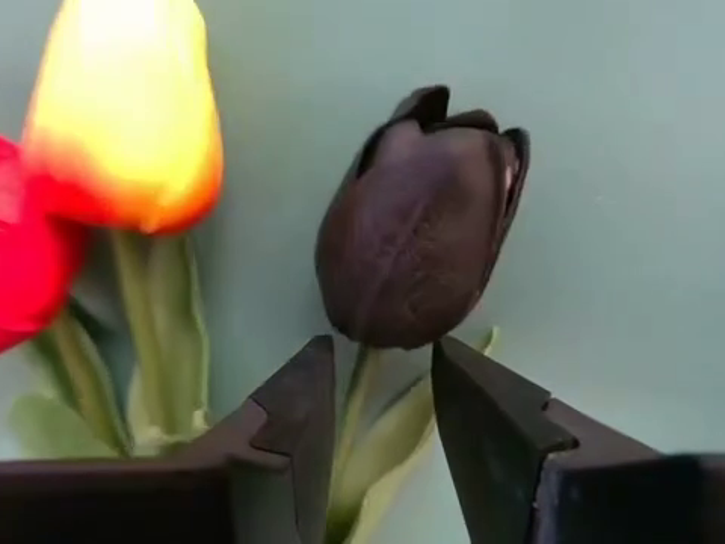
Camera distance of the point at x=485, y=89? Answer in inches.
3.8in

hey which is further back, the stem located at x=358, y=396 or the point at x=444, y=413
The stem located at x=358, y=396

Give me the direct distance from the point at x=325, y=92 to the point at x=11, y=457. Answer in inches.
4.8in

Range to the point at x=243, y=318? Answer in inches.
4.4in

